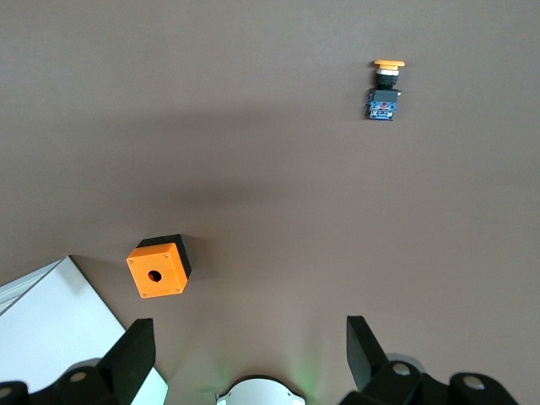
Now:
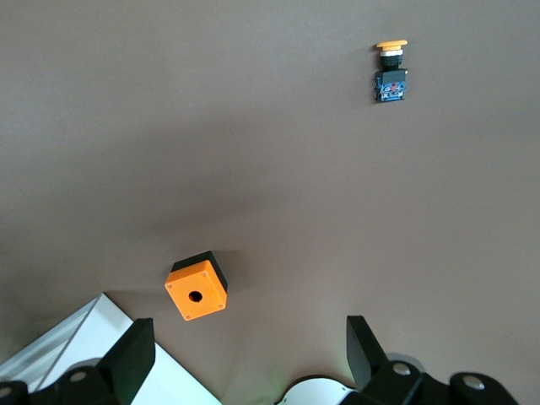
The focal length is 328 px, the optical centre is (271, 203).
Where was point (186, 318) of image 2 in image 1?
[142, 295]
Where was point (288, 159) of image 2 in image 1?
[270, 158]
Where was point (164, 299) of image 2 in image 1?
[124, 272]
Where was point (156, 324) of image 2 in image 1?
[115, 296]
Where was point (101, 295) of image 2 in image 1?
[66, 258]
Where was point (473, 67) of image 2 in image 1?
[467, 102]
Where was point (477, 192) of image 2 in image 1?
[451, 226]
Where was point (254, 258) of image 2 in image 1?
[221, 249]
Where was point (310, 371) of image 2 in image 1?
[258, 371]
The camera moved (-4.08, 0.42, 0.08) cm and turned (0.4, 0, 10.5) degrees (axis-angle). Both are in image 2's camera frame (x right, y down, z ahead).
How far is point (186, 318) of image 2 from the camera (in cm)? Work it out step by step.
Same point in image 1: (142, 295)
Lens distortion: small
With the camera's turn undone = (142, 295) rotated by (-0.4, 0, -10.5) degrees = (161, 320)
Shift in x = 161 − 186 = -25 px
Pixels from centre = 161 − 271 = -110 px
Depth = (focal length × move right − pixels from centre × move ahead) / shift = (328 × (-4.08) − (-110) × 0.08) / (-25) = (-1338.24 − (-8.8)) / (-25) = -1329.44 / (-25) = 53.2 cm
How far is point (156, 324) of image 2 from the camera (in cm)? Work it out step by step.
Same point in image 1: (115, 296)
Lens distortion: small
With the camera's turn undone = (115, 296) rotated by (-0.4, 0, -10.5) degrees = (134, 325)
Shift in x = 134 − 156 = -22 px
Pixels from centre = 134 − 271 = -137 px
Depth = (focal length × move right − pixels from centre × move ahead) / shift = (328 × (-4.08) − (-137) × 0.08) / (-22) = (-1338.24 − (-10.96)) / (-22) = -1327.28 / (-22) = 60.3 cm
